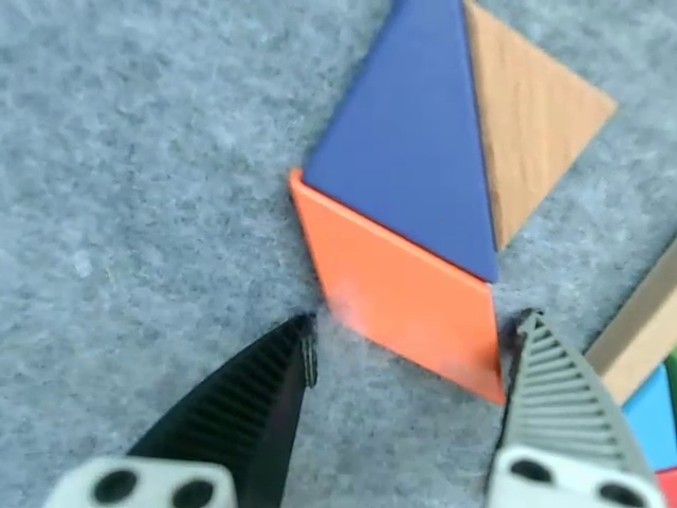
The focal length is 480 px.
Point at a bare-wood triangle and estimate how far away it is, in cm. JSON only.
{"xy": [529, 118], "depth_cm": 8.6}
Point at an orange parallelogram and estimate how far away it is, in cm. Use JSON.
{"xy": [397, 302], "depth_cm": 10.5}
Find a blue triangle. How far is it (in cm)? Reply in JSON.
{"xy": [413, 159], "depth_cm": 9.0}
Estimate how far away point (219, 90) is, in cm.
9.1
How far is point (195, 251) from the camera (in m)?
0.106
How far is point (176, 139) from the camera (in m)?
0.095
